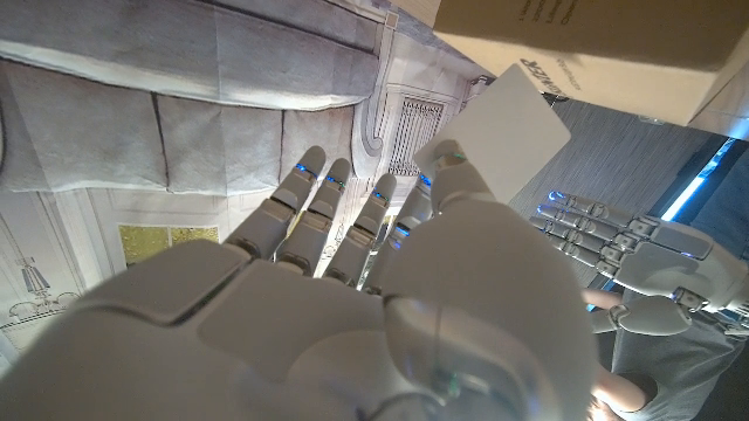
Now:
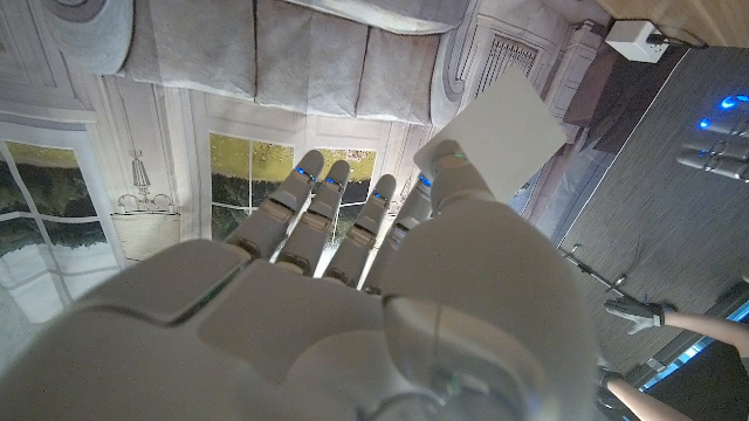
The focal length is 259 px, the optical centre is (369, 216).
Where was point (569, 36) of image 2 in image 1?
[468, 90]
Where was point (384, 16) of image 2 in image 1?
[297, 99]
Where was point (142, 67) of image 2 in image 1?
[21, 178]
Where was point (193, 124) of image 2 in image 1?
[97, 220]
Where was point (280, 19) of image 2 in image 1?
[186, 115]
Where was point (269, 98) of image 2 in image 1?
[184, 186]
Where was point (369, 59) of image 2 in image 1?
[286, 137]
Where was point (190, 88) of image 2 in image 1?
[87, 187]
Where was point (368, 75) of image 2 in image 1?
[287, 150]
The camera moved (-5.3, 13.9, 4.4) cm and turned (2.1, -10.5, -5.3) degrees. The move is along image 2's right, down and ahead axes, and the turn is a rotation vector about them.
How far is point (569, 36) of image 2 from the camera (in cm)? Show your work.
Same point in image 1: (468, 90)
Lens distortion: small, but non-square pixels can throw off triangulation
Depth ≈ 64.3 cm
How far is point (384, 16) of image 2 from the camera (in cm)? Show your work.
Same point in image 1: (297, 99)
Lens distortion: small, but non-square pixels can throw off triangulation
Depth ≈ 46.0 cm
